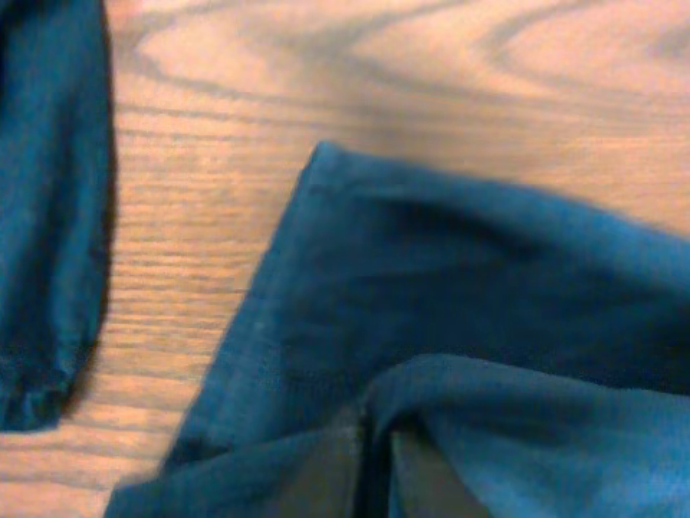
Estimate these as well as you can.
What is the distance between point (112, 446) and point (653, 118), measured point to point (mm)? The distance is about 307 millimeters.
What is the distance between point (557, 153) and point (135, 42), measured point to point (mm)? The distance is about 232 millimeters.
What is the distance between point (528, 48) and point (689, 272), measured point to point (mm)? The distance is about 146 millimeters.
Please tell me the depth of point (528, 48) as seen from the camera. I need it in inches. Point (528, 48) sits about 10.1 inches away.
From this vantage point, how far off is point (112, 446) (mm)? It's 197 millimeters away.
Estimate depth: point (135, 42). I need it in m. Estimated at 0.258 meters.
